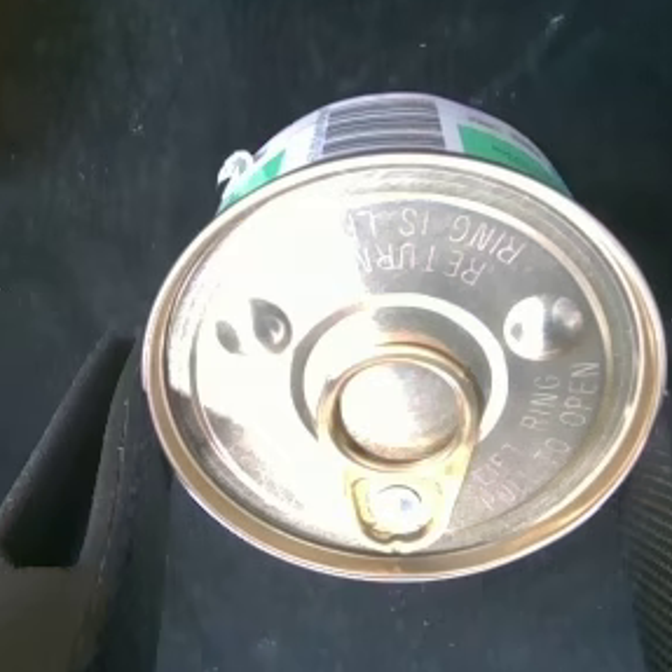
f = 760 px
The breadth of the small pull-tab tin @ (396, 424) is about 2 cm.
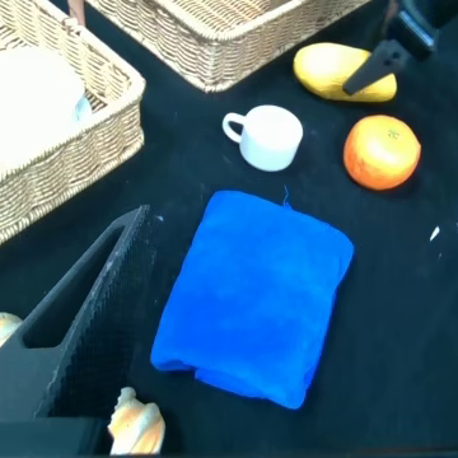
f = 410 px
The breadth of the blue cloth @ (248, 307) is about 11 cm.
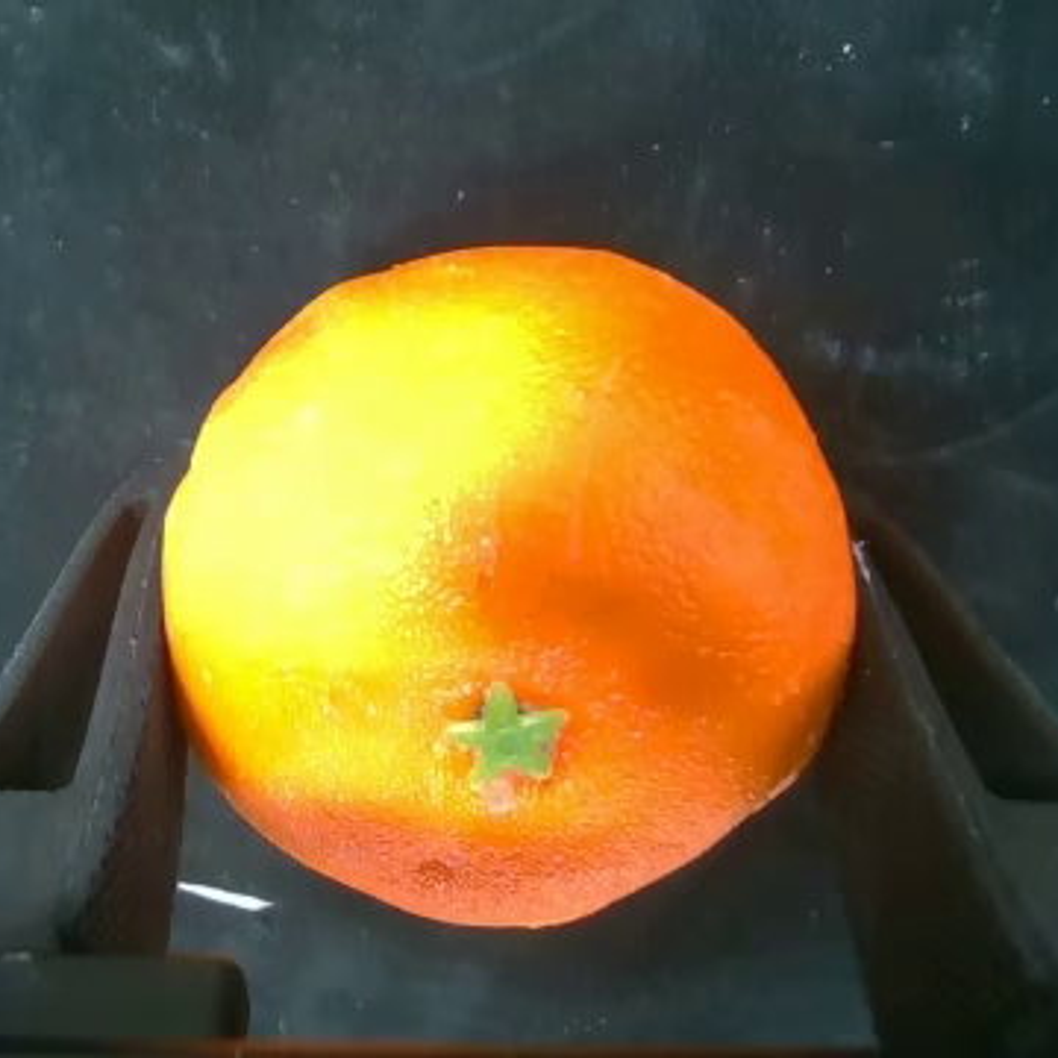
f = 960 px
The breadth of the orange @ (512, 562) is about 7 cm.
